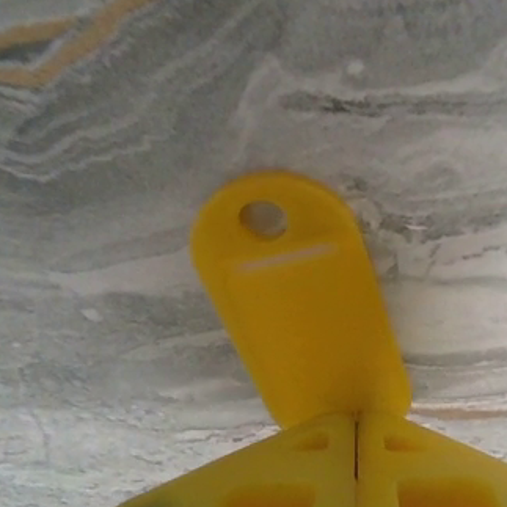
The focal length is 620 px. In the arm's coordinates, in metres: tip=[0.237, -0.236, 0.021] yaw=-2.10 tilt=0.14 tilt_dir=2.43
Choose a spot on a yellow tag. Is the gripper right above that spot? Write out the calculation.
Yellow tag: at (280, 256)
Going straight down, the gripper lands at: (355, 406)
Error right in the image ≈ -0.009 m
Error up in the image ≈ 0.034 m
Image right, in the arm's axes = (cos(yaw), sin(yaw)) = (cos(-2.10), sin(-2.10)) = (-0.505, -0.863)
Image up, in the arm's axes = (-sin(yaw), cos(yaw)) = (0.863, -0.505)
Move = error right · image right + error up · image up = -0.009 · (-0.505, -0.863) + 0.034 · (0.863, -0.505) = (0.034, -0.009) m
Target = tip + move = (0.237, -0.236) + (0.034, -0.009) = (0.271, -0.245) m
Length of the move = √(0.034² + (-0.009)²) = 0.035 m
Lined up (within 0.02 m)? 0.035 ≥ 0.02, so no
